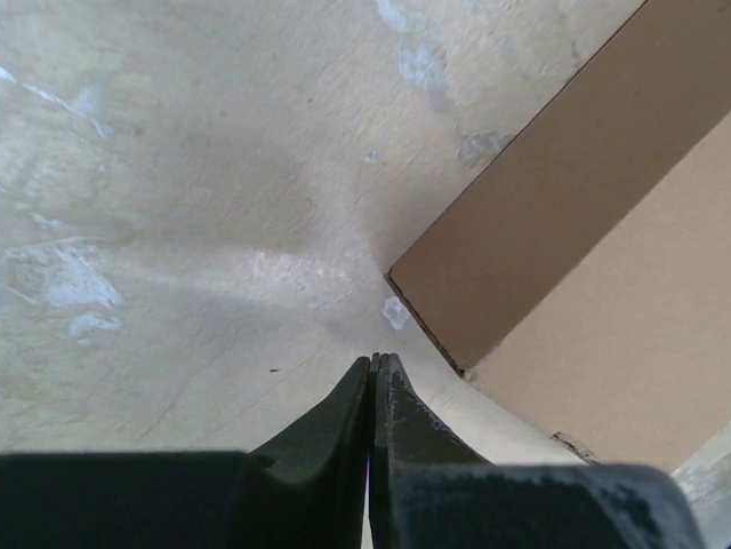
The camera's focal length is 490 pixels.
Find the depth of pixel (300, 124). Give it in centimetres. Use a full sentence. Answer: Along the camera's viewing axis, pixel (300, 124) is 14.7 centimetres out.
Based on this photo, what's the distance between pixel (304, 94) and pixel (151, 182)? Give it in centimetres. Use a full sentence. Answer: The vector from pixel (304, 94) to pixel (151, 182) has a length of 5.0 centimetres.
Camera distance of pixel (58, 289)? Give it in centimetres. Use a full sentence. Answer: Pixel (58, 289) appears at a camera distance of 14.8 centimetres.
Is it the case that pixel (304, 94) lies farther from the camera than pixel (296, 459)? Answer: Yes
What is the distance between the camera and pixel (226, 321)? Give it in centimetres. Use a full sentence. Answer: In this image, the depth of pixel (226, 321) is roughly 17.4 centimetres.
